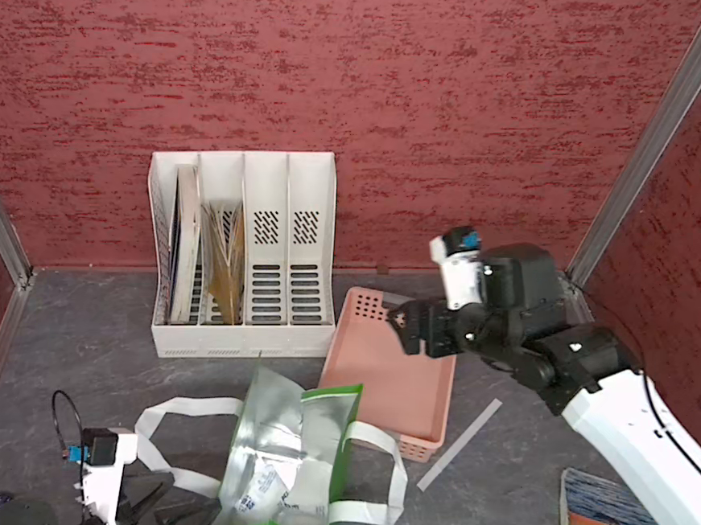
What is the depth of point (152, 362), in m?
1.079
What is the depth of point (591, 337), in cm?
52.8
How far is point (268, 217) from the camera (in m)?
1.161
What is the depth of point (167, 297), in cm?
109.4
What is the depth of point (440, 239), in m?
0.684
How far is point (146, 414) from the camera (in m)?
0.732
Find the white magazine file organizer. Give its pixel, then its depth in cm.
(247, 265), 122.1 cm
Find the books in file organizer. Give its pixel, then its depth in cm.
(197, 230), 95.6 cm
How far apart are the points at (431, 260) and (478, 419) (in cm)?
42.9
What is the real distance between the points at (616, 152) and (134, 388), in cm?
96.7
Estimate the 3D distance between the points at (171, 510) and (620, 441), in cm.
40.3
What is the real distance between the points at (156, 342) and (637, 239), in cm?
90.9
